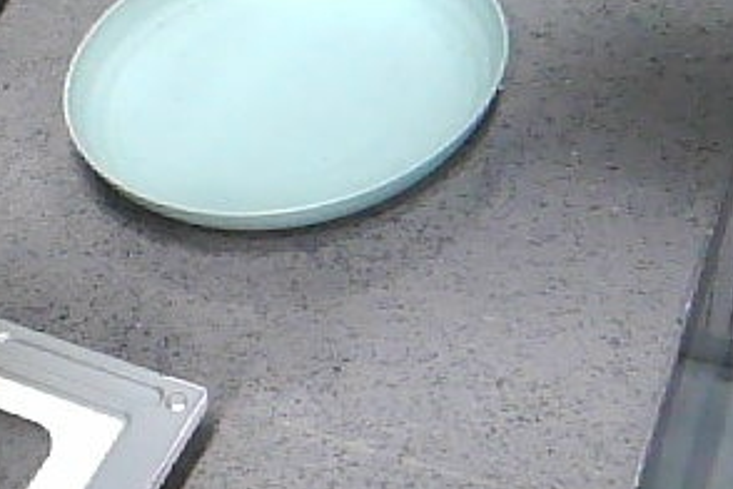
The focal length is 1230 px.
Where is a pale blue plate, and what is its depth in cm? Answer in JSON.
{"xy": [285, 81], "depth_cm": 56.9}
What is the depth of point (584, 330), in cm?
45.0
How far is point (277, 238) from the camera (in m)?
0.509
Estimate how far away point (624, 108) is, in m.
0.524
